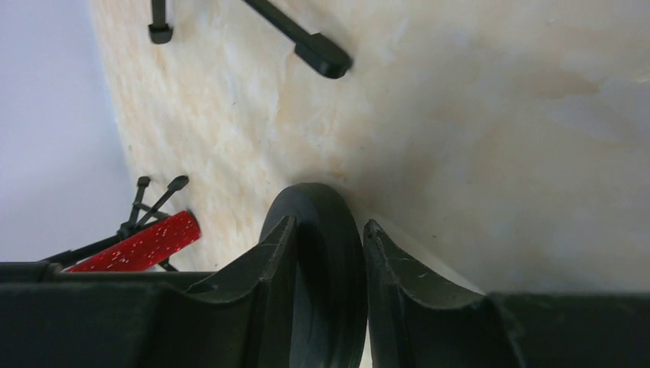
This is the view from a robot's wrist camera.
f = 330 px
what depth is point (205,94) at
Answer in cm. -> 25.5cm
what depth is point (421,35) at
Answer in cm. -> 11.2cm
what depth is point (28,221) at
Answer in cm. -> 58.1cm
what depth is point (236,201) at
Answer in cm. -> 27.8cm
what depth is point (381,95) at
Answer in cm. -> 13.3cm
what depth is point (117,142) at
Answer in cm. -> 60.8cm
